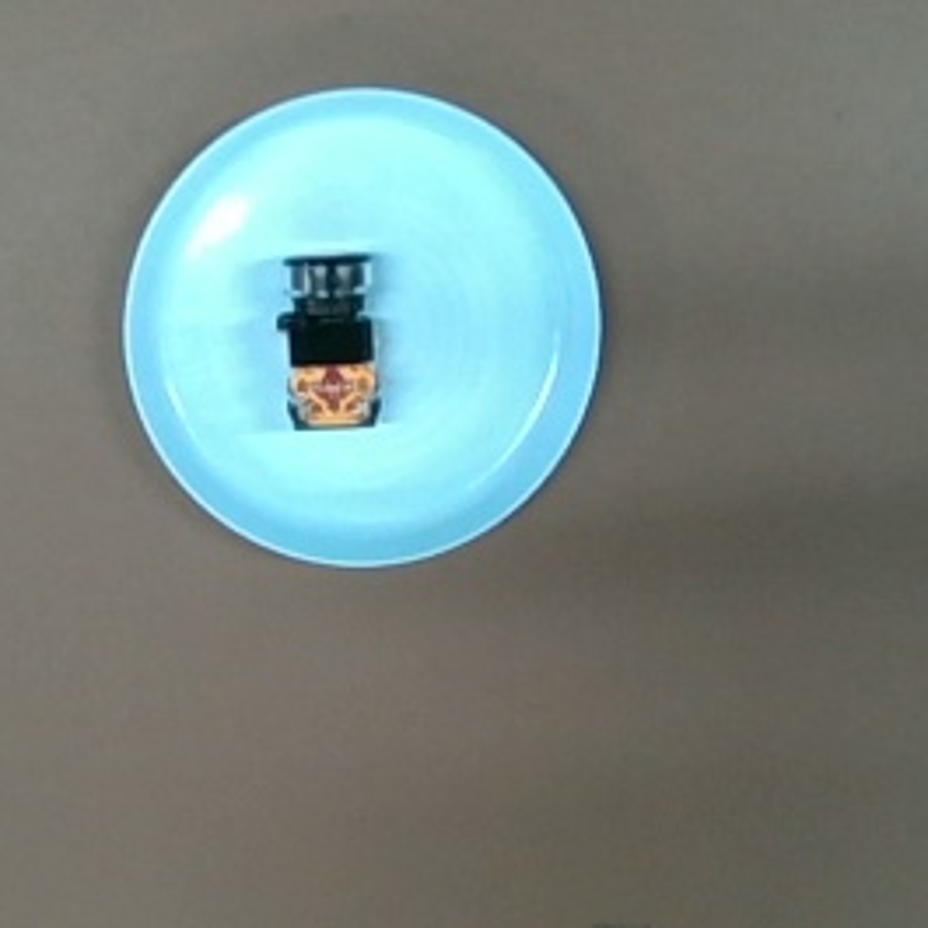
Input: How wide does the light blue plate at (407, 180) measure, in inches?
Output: 7.3 in.
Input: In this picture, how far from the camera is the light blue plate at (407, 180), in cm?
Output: 53.0 cm.
